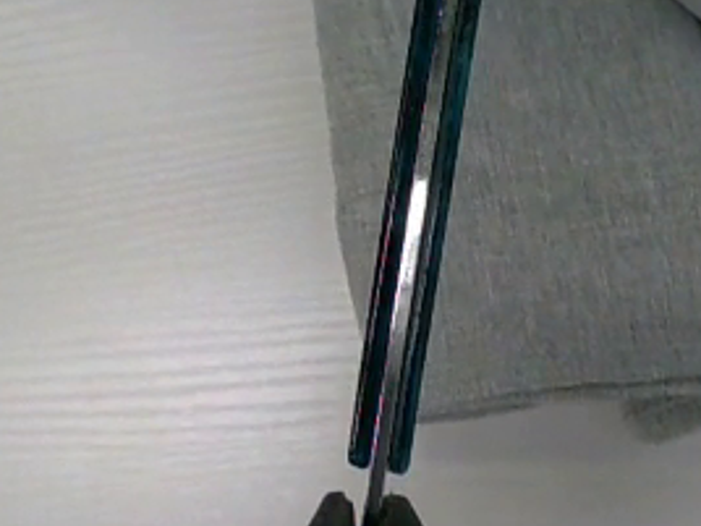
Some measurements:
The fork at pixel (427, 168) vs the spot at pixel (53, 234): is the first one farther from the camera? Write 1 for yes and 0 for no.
0
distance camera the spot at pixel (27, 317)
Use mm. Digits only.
281
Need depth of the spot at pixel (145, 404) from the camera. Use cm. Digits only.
27.7
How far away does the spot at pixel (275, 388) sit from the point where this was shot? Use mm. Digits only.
276
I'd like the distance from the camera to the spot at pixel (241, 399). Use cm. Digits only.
27.6
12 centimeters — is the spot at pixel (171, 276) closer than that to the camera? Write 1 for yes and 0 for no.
0
